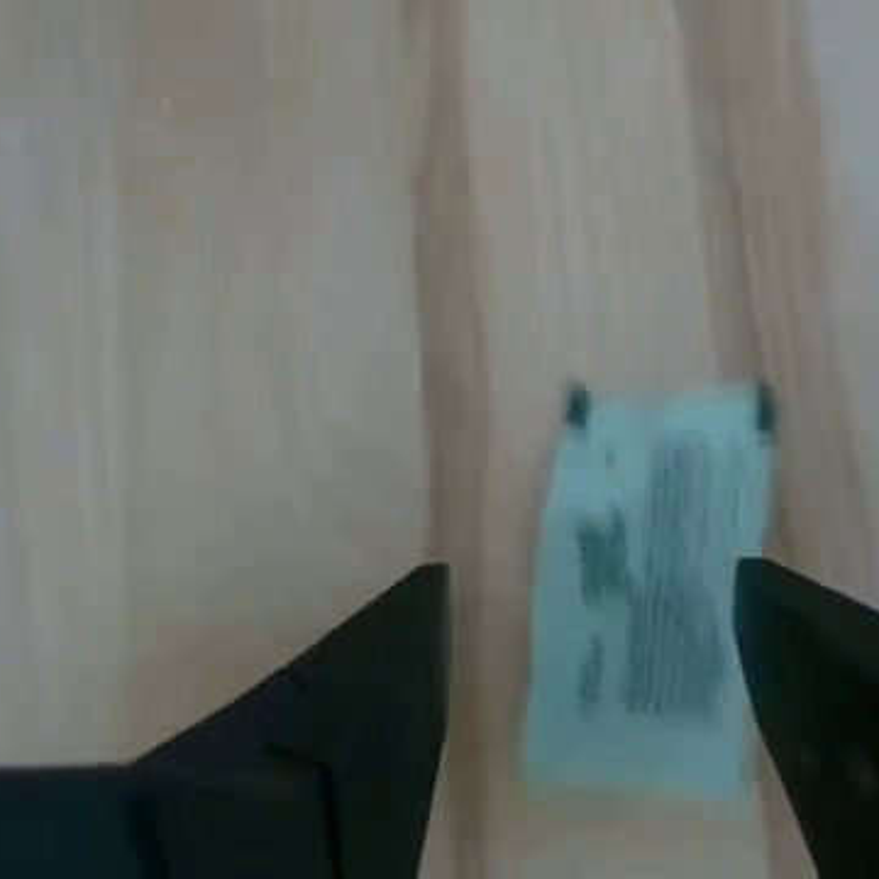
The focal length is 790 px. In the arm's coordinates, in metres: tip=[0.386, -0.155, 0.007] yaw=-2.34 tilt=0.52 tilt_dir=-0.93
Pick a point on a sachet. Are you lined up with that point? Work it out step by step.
Sachet: pixel (650, 582)
Where the gripper would land: (577, 584)
Gap right in the image: about 0.011 m
Gap up in the image: about 0.000 m
Image right, in the arm's axes = (cos(yaw), sin(yaw)) = (cos(-2.34), sin(-2.34)) = (-0.696, -0.718)
Image up, in the arm's axes = (-sin(yaw), cos(yaw)) = (0.718, -0.696)
Move = gap right * image right + gap up * image up = 0.011 * (-0.696, -0.718) + 0.000 * (0.718, -0.696) = (-0.008, -0.008) m
Goal = tip + move = (0.386, -0.155) + (-0.008, -0.008) = (0.378, -0.163) m
Distance to move = sqrt((-0.008)^2 + (-0.008)^2) = 0.011 m
Lined up (within 0.02 m)? 0.011 < 0.02, so yes
